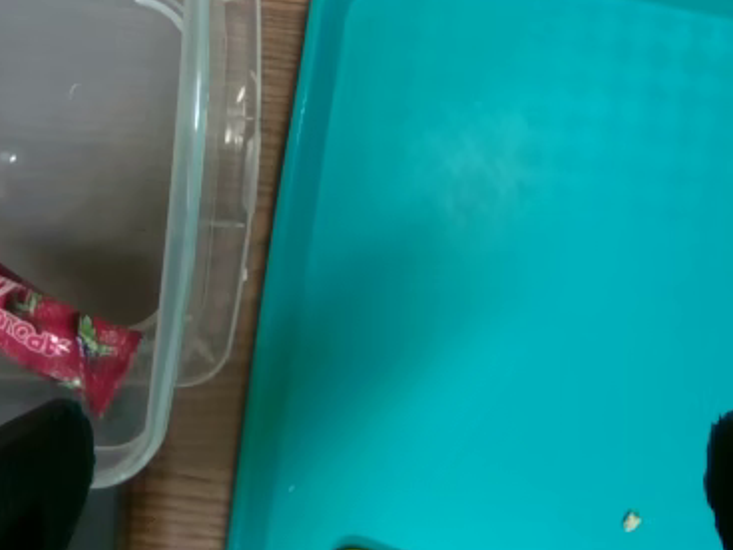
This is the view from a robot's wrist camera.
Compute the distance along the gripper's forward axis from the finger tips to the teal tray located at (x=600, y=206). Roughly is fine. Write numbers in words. Twenty centimetres.
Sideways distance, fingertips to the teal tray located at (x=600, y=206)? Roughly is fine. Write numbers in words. Right by nine centimetres.
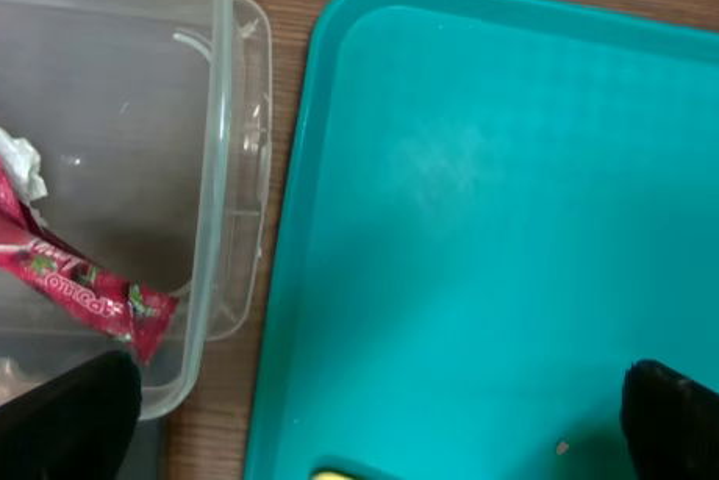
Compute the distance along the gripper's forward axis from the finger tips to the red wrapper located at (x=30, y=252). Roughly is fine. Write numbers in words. Eleven centimetres.
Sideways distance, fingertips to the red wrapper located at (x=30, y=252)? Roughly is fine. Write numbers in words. Left by fifteen centimetres.
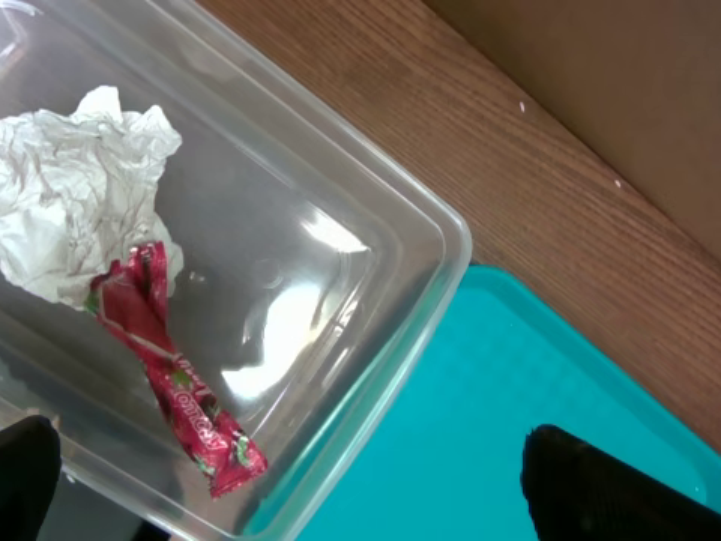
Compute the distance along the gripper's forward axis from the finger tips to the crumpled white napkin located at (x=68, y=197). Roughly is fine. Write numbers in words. Seventeen centimetres.
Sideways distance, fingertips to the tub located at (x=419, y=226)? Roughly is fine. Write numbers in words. Right by six centimetres.
